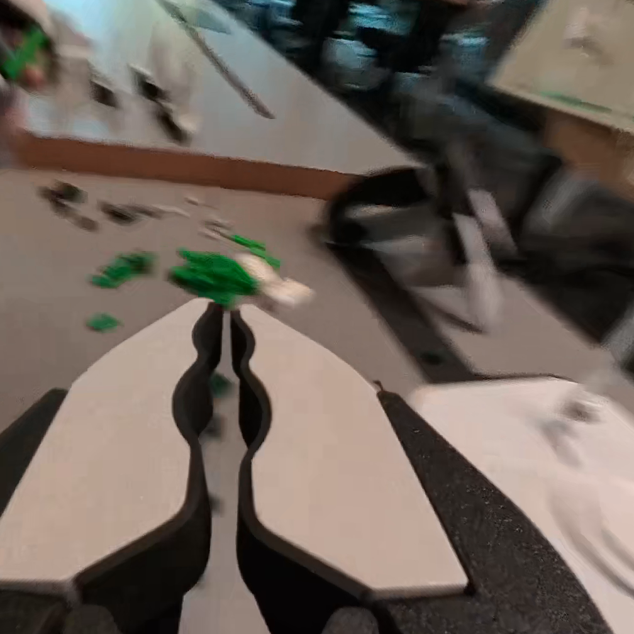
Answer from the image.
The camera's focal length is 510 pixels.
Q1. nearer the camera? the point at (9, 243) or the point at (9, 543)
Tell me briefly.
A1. The point at (9, 543), by the look of it.

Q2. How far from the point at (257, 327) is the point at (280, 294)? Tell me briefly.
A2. Around 254 millimetres.

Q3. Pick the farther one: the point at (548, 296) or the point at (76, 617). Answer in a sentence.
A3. The farther one is the point at (548, 296).

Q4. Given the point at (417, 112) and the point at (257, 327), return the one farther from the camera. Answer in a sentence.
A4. The more distant is the point at (417, 112).

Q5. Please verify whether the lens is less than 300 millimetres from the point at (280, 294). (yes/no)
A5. no

